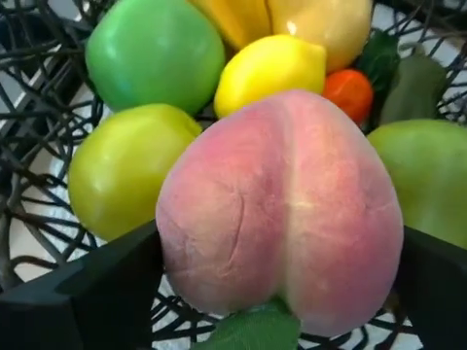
does the pink peach fall within 1.3 centimetres of gripper tips
(Y/N)
=> N
Does the ray from the fingers go within 2 centimetres of the lemon? (Y/N)
=> N
Would a 9.9 centimetres advance of the TCP along its approach vector fall short of the lemon? (Y/N)
=> N
